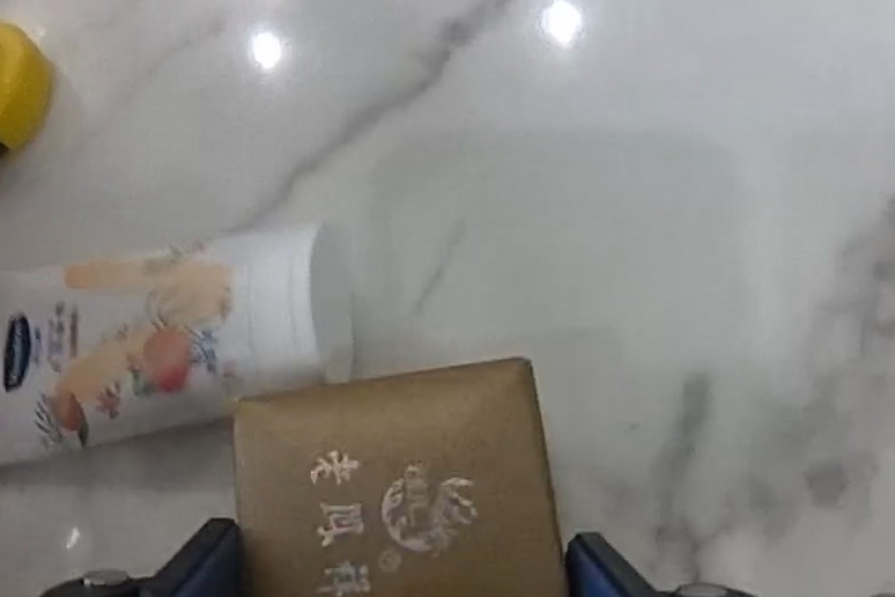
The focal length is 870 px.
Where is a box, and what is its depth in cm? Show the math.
Position in the image: (393, 503)
Edge pixels: (246, 554), (555, 516)
Span in the image = √((555 − 246)² + (554 − 516)²) = 311 px
Real span ≈ 4.9 cm
Distance = focal length × real span / span in the image = 870 × 4.9 / 311 = 13.7 cm
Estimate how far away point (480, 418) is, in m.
0.144
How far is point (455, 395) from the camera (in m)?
0.146
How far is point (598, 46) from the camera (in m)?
0.227
